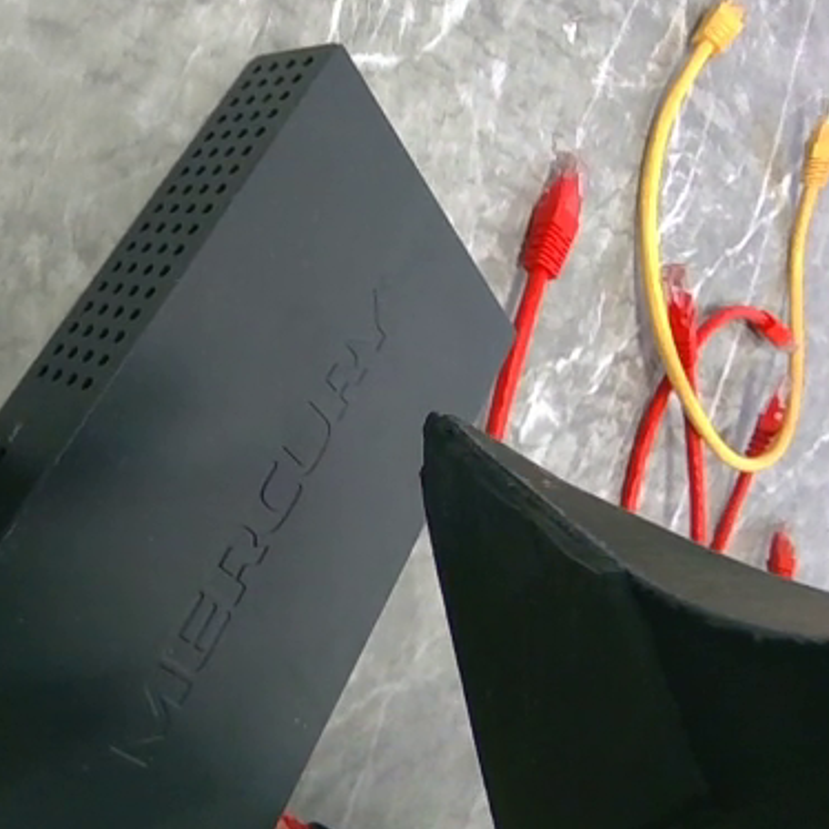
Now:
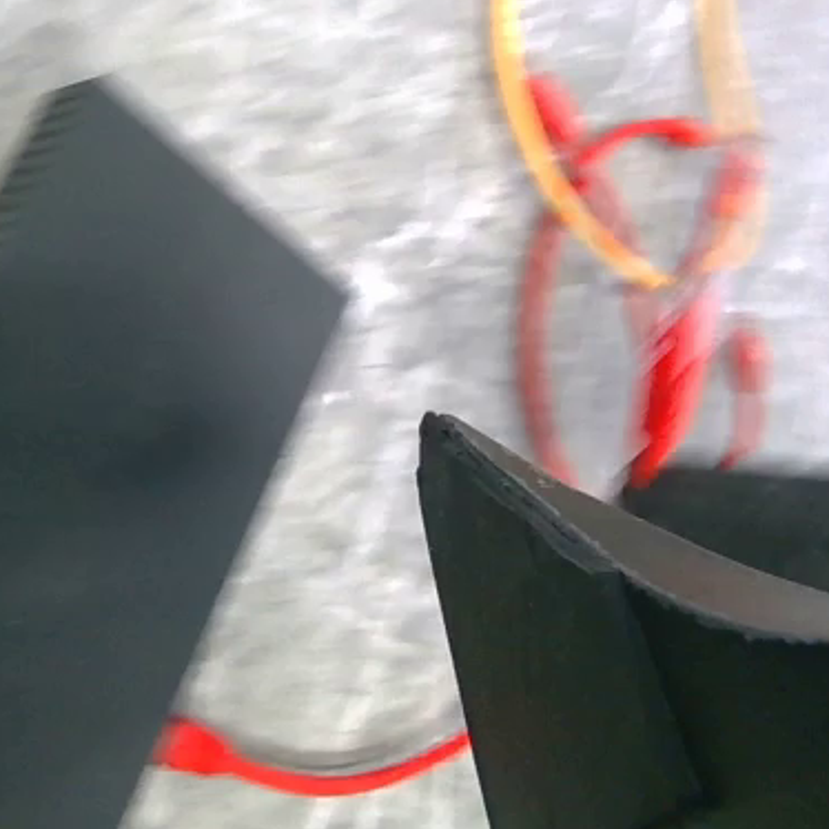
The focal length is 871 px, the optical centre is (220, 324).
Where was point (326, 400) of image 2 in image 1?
hidden
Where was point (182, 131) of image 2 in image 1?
hidden
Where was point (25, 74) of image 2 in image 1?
hidden
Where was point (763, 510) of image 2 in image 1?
moved
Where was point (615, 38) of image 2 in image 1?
[740, 201]
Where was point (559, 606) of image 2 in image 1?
on the gripper
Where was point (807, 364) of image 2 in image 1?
out of view
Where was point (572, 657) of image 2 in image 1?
on the gripper
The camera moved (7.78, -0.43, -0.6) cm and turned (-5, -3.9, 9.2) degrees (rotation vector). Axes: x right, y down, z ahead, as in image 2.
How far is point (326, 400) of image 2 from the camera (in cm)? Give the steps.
In image 1: hidden, so can't triangulate
Estimated depth ≈ 28.1 cm
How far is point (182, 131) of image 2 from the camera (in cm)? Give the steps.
In image 1: hidden, so can't triangulate
Estimated depth ≈ 24.0 cm
